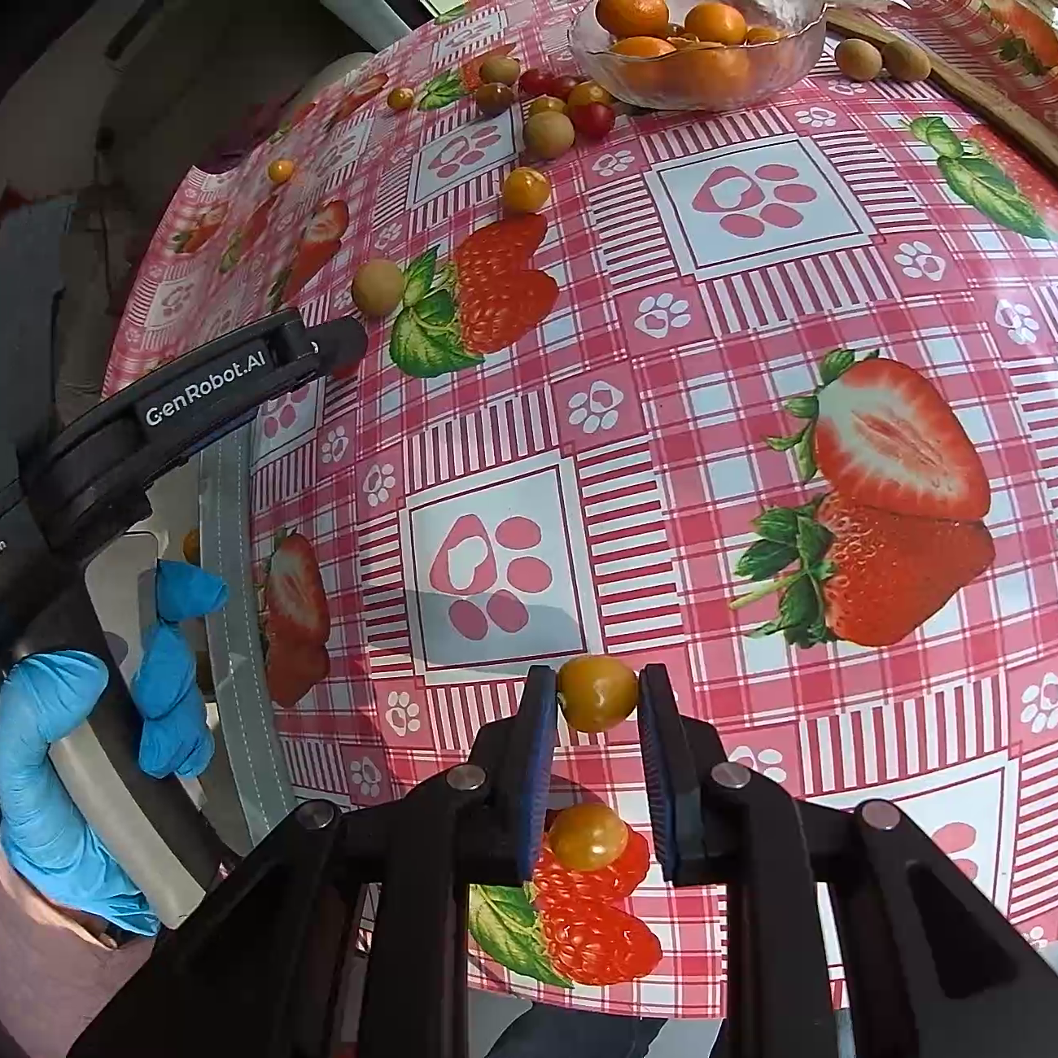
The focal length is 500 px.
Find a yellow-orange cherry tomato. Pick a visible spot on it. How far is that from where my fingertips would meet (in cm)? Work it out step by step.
Where the fingertips would meet: at (597, 694), depth ≈ 12.9 cm
Yellow-orange cherry tomato: at (596, 694), depth ≈ 11.5 cm
Forward = object depth - fingertip depth = 11.5 - 12.9 = -1.4 cm
Right of the fingertips ≈ 0.0 cm
Down from the fingertips ≈ -0.4 cm
Straight-line distance = sqrt(forward^2 + right^2 + down^2) = sqrt((-1.4)^2 + 0.0^2 + (-0.4)^2) = 1.5 cm
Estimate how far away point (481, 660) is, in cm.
16.8
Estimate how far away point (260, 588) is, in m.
0.223
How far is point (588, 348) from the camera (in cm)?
16.5
